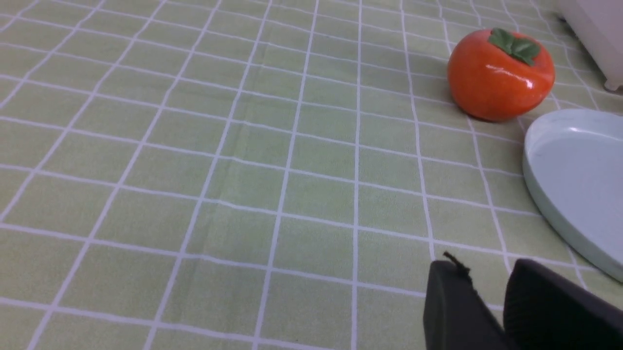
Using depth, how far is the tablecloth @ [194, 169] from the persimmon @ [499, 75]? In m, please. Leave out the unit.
0.221

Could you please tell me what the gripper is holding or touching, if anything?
Nothing that can be seen.

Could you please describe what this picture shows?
A red-orange fruit with a green top, which looks like a persimmon or tomato, sits near a white plate on a pale green surface with a white grid pattern, with dark gripper fingers at the bottom right.

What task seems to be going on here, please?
The task isn't clear, but it may involve moving the round fruit onto the white plate.

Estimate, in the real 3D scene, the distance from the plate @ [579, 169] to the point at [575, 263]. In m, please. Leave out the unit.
0.090

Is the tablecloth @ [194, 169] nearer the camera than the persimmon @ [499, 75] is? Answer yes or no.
yes

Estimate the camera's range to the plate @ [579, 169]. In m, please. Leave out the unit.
0.319

